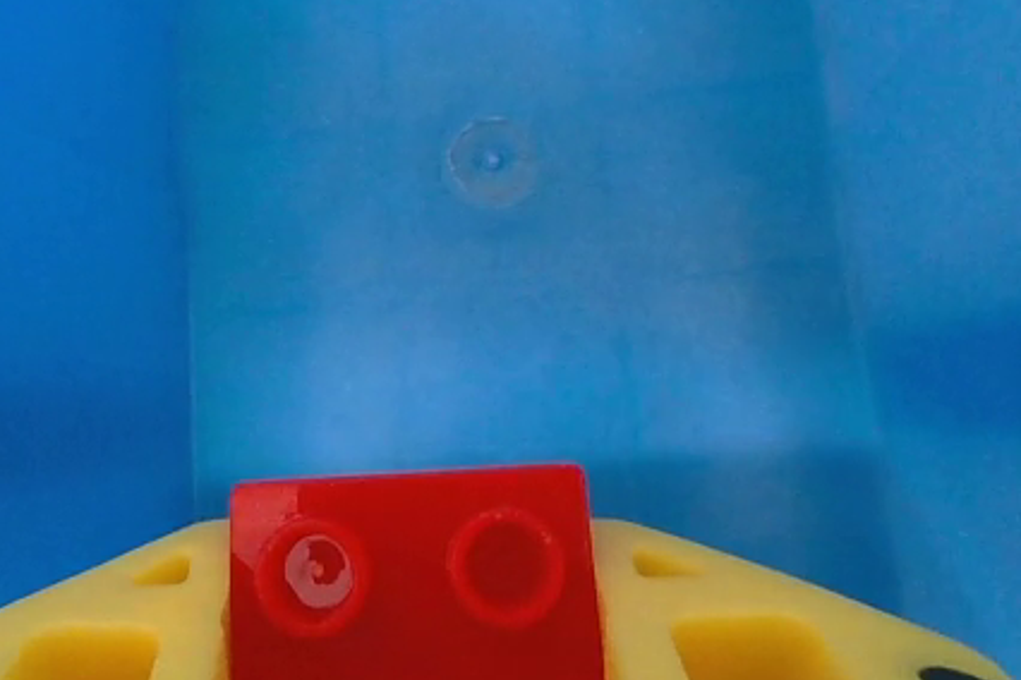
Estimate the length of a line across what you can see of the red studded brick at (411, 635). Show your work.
True size ≈ 2.8 cm
Edge pixels: (228, 645), (599, 626)
Apparent size = √((599 − 228)² + (645 − 626)²) = 371 px
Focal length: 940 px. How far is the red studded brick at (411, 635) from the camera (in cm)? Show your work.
Distance from the camera = focal length × true size / apparent size = 940 × 2.8 / 371 = 7.1 cm
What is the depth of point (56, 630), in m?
0.069
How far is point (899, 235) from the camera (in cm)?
14.9
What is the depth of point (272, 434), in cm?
17.6
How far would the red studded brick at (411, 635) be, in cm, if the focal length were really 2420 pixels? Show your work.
Distance from the camera = focal length × true size / apparent size = 2420 × 2.8 / 371 = 18.3 cm
